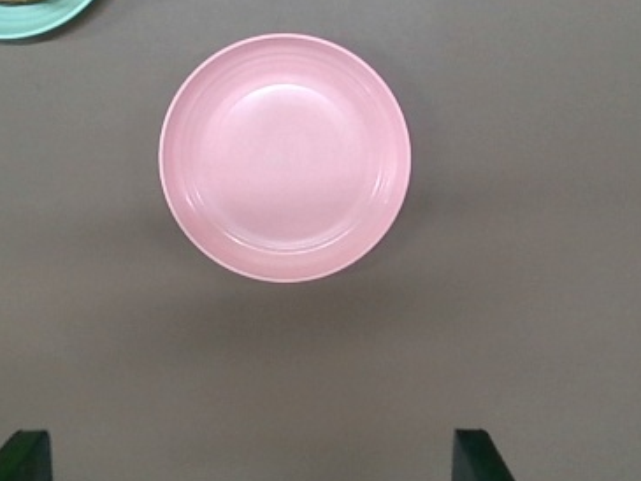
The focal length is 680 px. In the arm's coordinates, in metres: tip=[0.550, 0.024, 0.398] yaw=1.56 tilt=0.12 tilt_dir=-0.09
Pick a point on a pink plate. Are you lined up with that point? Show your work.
Pink plate: pixel (285, 158)
Spot straight below the gripper: (288, 162)
Error right in the picture ~ -0.002 m
Error up in the picture ~ 0.003 m
Picture right, in the arm's axes = (cos(yaw), sin(yaw)) = (cos(1.56), sin(1.56)) = (0.011, 1.000)
Picture up, in the arm's axes = (-sin(yaw), cos(yaw)) = (-1.000, 0.011)
Move = error right * picture right + error up * picture up = -0.002 * (0.011, 1.000) + 0.003 * (-1.000, 0.011) = (-0.003, -0.002) m
Target = tip + move = (0.550, 0.024) + (-0.003, -0.002) = (0.547, 0.022) m
Distance to move = sqrt((-0.003)**2 + (-0.002)**2) = 0.004 m
Lined up (within 0.02 m)? 0.004 < 0.02, so yes
